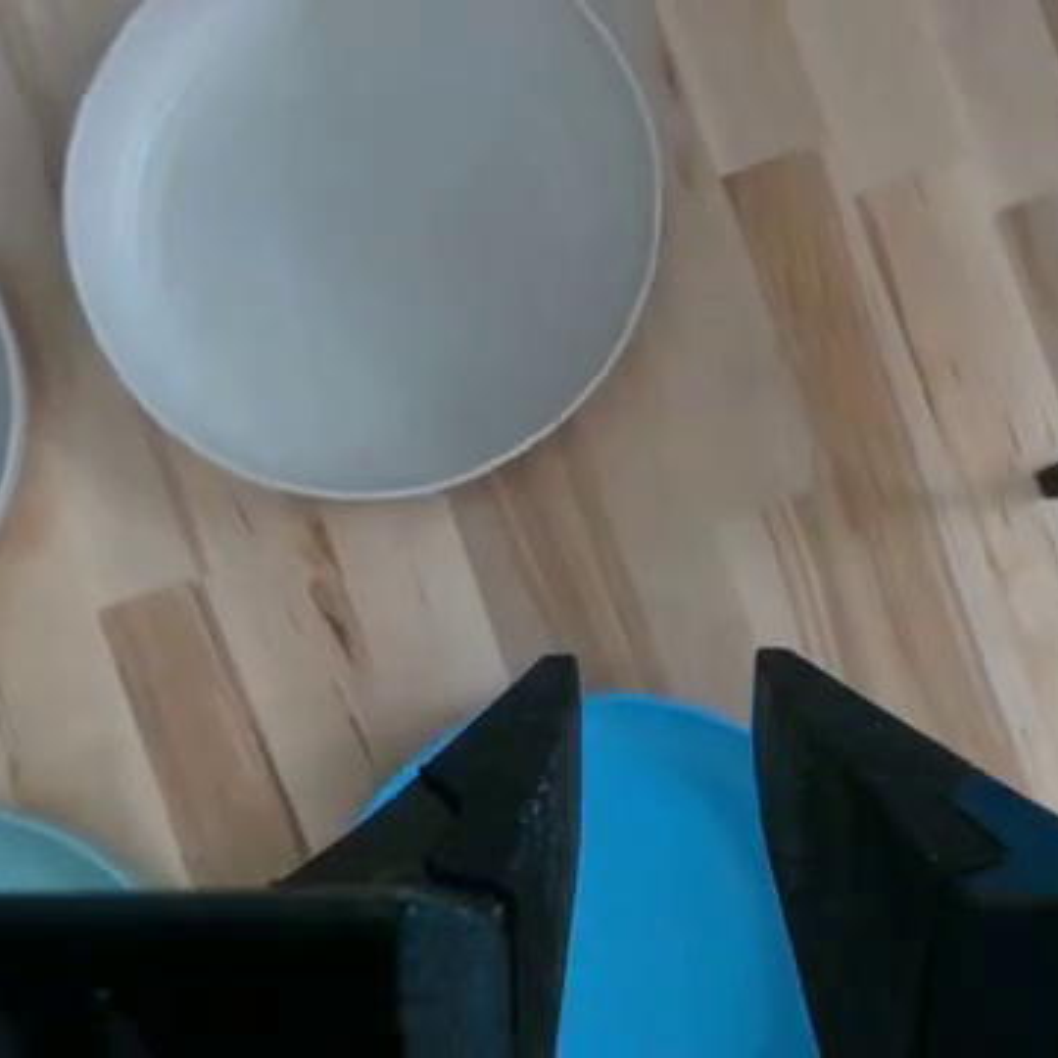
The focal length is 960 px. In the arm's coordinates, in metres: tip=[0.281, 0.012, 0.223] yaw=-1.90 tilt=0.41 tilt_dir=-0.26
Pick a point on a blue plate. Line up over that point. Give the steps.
Blue plate: pixel (683, 965)
Spot straight below the gripper: (631, 618)
Gap right in the image ≈ 0.019 m
Gap up in the image ≈ -0.121 m
Image right, in the arm's axes = (cos(yaw), sin(yaw)) = (cos(-1.90), sin(-1.90)) = (-0.323, -0.946)
Image up, in the arm's axes = (-sin(yaw), cos(yaw)) = (0.946, -0.323)
Move = gap right · image right + gap up · image up = 0.019 · (-0.323, -0.946) + (-0.121) · (0.946, -0.323) = (-0.121, 0.021) m
Goal = tip + move = (0.281, 0.012) + (-0.121, 0.021) = (0.160, 0.033) m
Length of the move = √((-0.121)² + 0.021²) = 0.123 m
Lined up already (within 0.02 m)? 0.123 ≥ 0.02, so no
